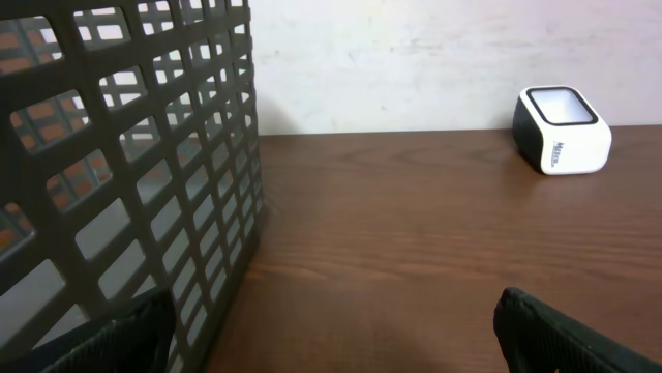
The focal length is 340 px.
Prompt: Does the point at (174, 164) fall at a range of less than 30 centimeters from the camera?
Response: yep

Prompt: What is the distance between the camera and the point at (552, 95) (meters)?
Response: 0.461 meters

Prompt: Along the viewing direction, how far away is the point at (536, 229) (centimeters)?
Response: 36.3 centimeters

